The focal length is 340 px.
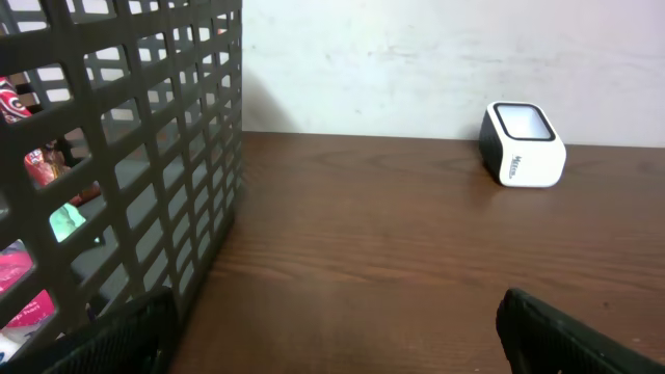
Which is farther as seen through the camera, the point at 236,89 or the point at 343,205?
the point at 343,205

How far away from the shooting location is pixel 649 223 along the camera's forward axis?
16.09 inches

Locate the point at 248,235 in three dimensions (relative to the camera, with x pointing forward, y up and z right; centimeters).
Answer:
(36.8, -5.2, -9.4)

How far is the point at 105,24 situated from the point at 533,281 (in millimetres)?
374

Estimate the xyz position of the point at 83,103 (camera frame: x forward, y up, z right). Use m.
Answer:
(0.122, 0.031, -0.092)

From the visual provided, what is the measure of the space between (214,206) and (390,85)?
0.365m

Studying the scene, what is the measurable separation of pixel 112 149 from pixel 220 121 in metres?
0.146

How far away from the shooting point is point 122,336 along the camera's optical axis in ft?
0.246

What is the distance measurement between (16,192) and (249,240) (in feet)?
0.863

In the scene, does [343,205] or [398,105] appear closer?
[343,205]

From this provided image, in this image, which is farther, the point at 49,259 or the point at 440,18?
the point at 440,18

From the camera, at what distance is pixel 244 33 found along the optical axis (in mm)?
521

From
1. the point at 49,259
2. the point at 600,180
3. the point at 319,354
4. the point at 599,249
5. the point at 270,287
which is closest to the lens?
the point at 49,259

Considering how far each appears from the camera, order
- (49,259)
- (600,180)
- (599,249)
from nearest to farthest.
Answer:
(49,259)
(599,249)
(600,180)

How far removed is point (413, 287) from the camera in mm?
313

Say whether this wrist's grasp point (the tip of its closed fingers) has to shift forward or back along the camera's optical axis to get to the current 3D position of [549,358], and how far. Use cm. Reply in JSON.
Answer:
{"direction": "back", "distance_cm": 1.9}

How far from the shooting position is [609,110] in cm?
57.6

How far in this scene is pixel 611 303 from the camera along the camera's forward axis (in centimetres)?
30.3

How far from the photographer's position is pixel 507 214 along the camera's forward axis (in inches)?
16.35

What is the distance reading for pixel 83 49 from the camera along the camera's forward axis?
118mm

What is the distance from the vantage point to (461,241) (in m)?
0.370

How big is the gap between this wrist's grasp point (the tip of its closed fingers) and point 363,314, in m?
0.206

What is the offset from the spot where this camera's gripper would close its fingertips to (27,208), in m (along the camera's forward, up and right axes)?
(0.011, 0.027, -0.097)

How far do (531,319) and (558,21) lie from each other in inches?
23.02

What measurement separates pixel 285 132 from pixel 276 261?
0.322m

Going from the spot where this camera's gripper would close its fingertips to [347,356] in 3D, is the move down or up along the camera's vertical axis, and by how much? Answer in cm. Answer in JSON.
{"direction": "down", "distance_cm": 9.4}

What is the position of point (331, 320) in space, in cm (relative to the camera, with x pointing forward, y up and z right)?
(28.0, -11.1, -0.3)
